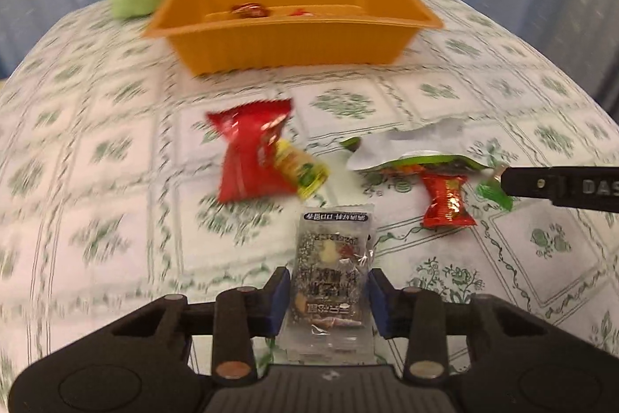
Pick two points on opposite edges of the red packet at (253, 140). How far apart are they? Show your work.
Actual size ≈ 5.5 cm
Edge pixels: (248, 103), (261, 196)
Apparent size = √((261 − 248)² + (196 − 103)²) = 94 px
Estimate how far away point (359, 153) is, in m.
0.204
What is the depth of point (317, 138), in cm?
24.5
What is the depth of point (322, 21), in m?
0.241
